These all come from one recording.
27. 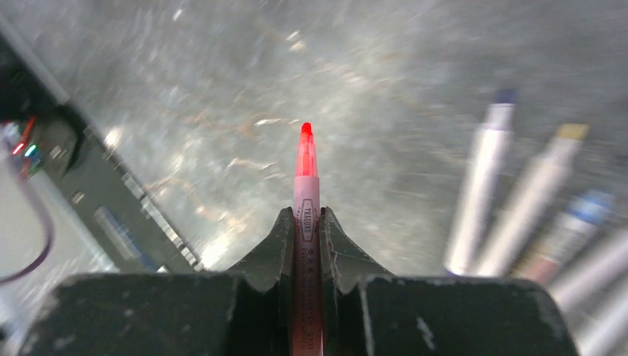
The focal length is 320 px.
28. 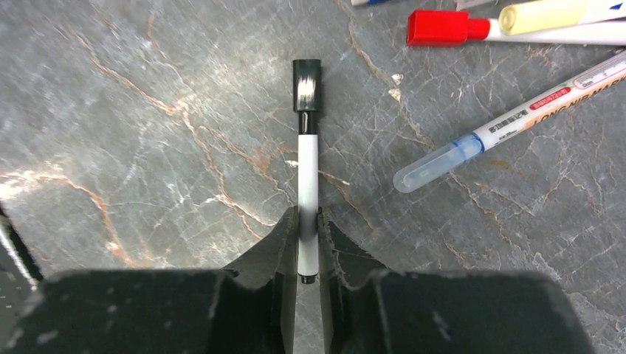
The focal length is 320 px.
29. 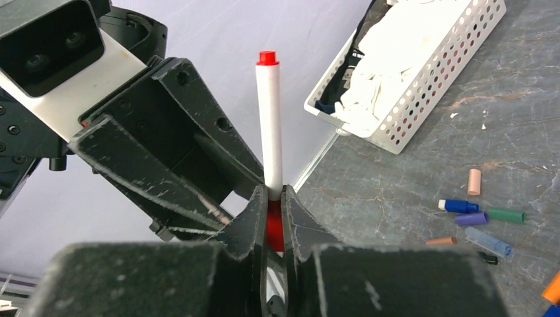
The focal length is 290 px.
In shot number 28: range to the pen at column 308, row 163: 5.8 inches
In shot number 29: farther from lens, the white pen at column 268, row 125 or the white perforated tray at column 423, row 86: the white perforated tray
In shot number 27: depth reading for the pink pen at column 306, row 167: 5.3 inches
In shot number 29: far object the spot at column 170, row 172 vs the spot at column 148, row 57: the spot at column 148, row 57
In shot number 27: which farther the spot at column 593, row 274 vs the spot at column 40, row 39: the spot at column 40, row 39
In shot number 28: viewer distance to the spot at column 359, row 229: 6.5 inches
